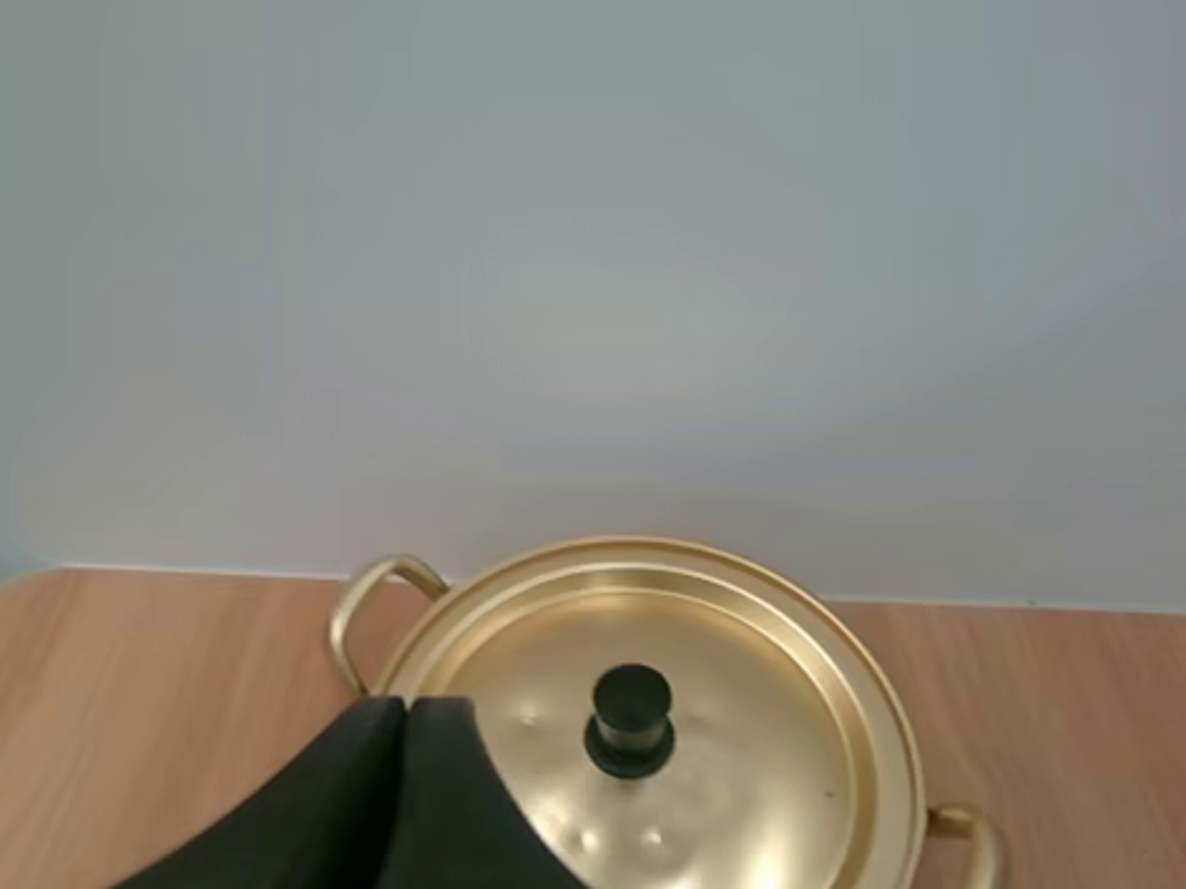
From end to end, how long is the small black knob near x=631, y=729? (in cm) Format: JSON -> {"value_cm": 3.4}
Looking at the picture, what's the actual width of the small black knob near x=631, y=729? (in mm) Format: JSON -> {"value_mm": 22}
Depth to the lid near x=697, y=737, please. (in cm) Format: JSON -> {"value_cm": 30.3}
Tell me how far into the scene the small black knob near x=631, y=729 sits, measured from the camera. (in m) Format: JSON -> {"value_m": 0.281}
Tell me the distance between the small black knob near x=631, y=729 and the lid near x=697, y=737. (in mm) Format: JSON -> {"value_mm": 33}
